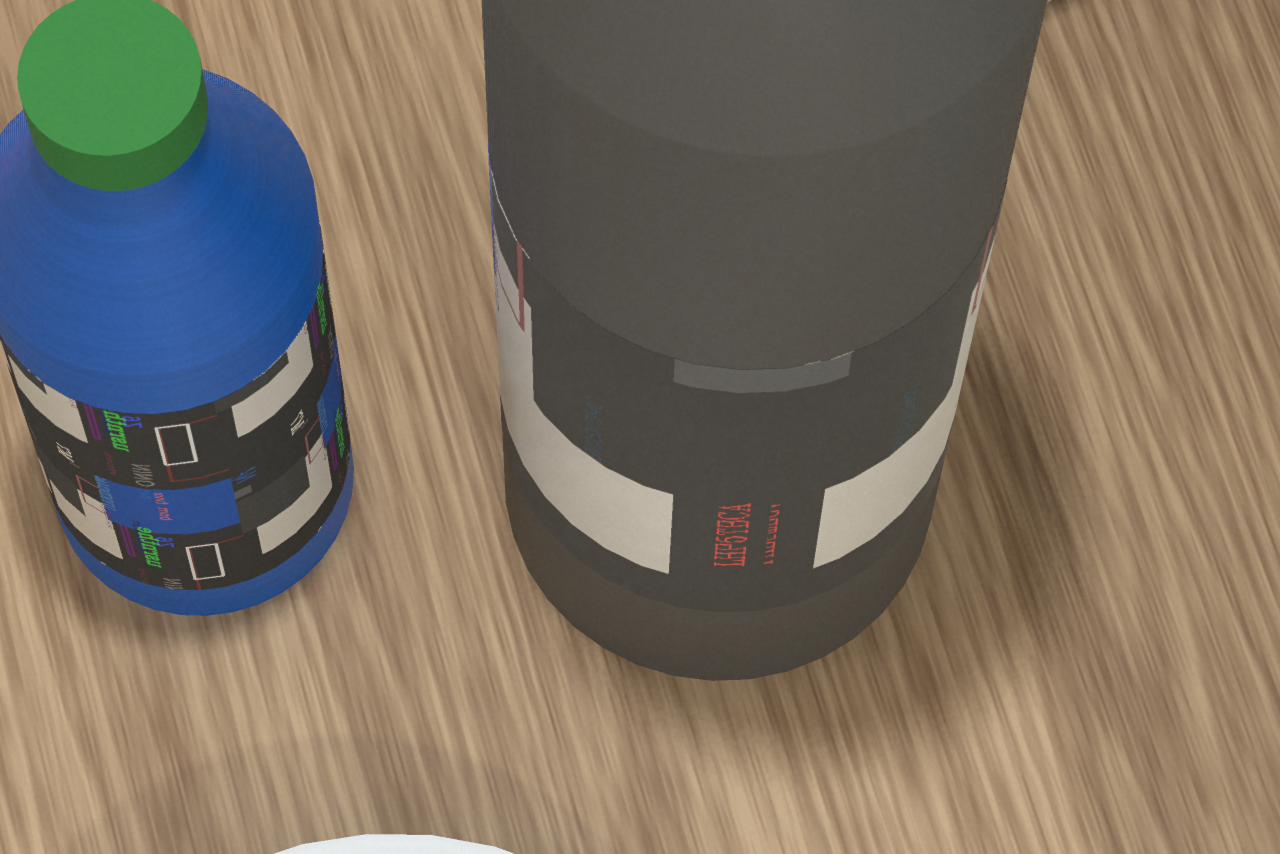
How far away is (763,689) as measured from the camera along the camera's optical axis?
782 millimetres

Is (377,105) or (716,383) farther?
(377,105)

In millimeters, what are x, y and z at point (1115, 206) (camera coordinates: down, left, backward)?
(-47, -100, -825)

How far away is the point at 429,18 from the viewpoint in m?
0.84

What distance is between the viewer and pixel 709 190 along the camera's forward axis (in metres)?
0.58

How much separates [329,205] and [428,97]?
0.03 m

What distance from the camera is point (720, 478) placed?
683mm

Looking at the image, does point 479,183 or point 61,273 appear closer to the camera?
point 61,273

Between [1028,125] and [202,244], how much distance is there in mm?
234

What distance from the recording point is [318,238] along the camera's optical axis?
693 millimetres

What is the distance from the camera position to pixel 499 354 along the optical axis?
72.3 cm

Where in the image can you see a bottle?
(169, 315)

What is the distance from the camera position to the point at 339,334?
31.91 inches

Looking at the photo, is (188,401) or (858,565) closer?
(188,401)

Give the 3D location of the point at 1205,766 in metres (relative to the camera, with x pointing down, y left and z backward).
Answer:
(0.068, -0.112, -0.777)

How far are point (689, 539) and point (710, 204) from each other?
0.14 m

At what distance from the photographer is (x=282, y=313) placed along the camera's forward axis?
0.68m

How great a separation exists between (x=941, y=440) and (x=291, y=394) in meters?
0.12
